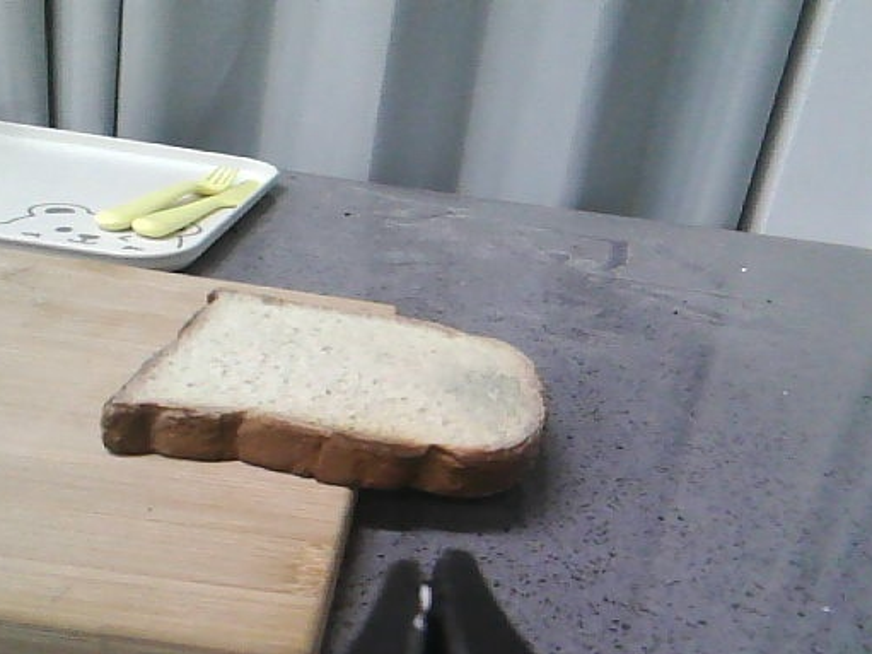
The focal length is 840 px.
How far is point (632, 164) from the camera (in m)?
0.729
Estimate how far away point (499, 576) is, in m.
0.256
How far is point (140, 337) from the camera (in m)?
0.340
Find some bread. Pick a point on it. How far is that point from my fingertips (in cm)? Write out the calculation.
Where the fingertips would meet: pixel (444, 620), depth ≈ 11.7 cm
Bread: pixel (354, 400), depth ≈ 27.8 cm
Forward = object depth - fingertip depth = 27.8 - 11.7 = 16.1 cm
Right of the fingertips ≈ -2.6 cm
Down from the fingertips ≈ -2.9 cm
Distance = sqrt(forward^2 + right^2 + down^2) = sqrt(16.1^2 + (-2.6)^2 + (-2.9)^2) = 16.6 cm
